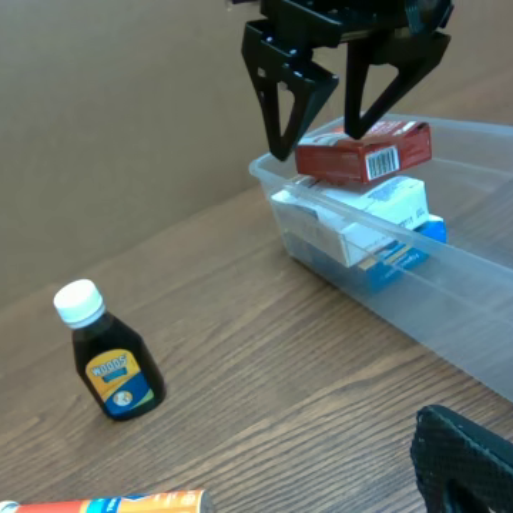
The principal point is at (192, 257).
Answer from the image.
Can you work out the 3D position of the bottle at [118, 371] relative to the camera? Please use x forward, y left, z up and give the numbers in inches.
(12.8, 2.0, -3.1)
